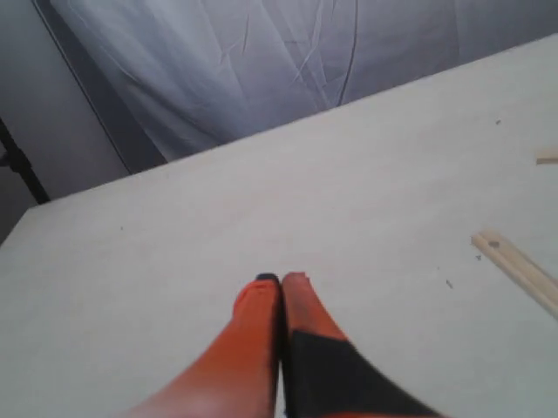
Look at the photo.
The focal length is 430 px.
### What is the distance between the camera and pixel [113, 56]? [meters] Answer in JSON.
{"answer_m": 0.776}

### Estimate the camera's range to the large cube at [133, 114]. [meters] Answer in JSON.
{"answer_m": null}

